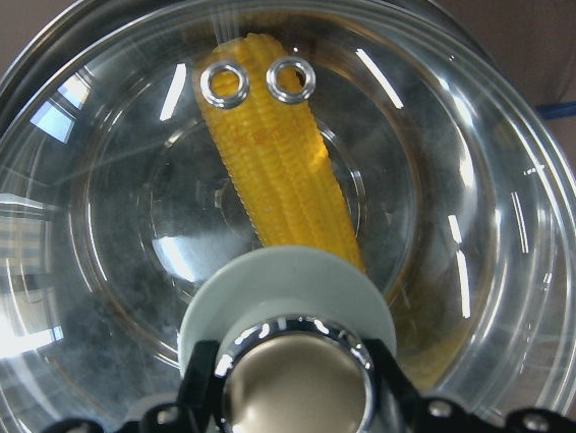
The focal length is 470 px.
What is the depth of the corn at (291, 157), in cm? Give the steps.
Real span ≈ 4.9 cm
Edges: (233, 183), (324, 143)
Span in pixels = √((324 - 233)² + (183 - 143)²) = 99 px
Depth = focal length × real span / span in pixels = 470 × 4.9 / 99 = 23.3 cm
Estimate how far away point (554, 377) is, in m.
0.189
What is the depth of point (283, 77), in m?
0.219
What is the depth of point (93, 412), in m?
0.214
